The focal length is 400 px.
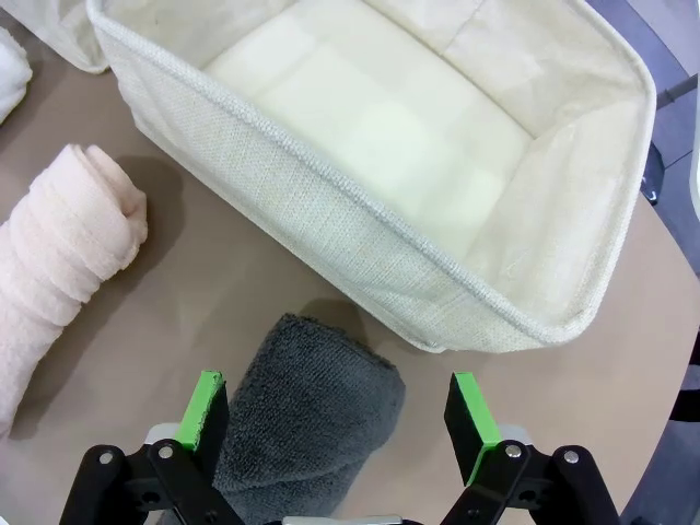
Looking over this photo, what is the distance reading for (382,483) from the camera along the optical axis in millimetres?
242

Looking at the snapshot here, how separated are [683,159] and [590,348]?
2065 mm

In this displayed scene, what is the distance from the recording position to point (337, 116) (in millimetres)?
264

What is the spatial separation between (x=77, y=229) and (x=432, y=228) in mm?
220

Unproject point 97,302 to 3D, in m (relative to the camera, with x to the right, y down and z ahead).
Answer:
(-0.162, 0.020, 0.218)

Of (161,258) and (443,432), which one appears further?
(443,432)

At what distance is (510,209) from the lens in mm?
256

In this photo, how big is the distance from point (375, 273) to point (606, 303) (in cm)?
24.1

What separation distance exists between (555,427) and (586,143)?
215 millimetres

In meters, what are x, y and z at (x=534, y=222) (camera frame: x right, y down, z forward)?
(0.108, -0.028, 0.215)

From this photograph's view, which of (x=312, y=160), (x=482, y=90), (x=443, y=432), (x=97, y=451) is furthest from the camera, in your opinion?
(x=482, y=90)

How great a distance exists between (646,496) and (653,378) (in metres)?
1.444

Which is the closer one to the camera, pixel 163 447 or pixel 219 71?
pixel 163 447

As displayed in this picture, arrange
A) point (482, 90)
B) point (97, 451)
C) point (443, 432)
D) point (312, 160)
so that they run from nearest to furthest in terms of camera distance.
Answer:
1. point (97, 451)
2. point (312, 160)
3. point (443, 432)
4. point (482, 90)

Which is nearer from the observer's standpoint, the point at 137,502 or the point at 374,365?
the point at 137,502

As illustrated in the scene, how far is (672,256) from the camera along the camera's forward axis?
0.329 m

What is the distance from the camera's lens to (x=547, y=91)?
0.864ft

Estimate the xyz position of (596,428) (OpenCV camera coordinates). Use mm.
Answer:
(215, 138, 282)

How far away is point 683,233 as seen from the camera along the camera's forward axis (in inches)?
57.31

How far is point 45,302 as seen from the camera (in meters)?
0.162

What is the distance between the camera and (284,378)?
0.568 ft

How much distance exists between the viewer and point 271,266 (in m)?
0.243

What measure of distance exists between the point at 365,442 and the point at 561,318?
104 millimetres
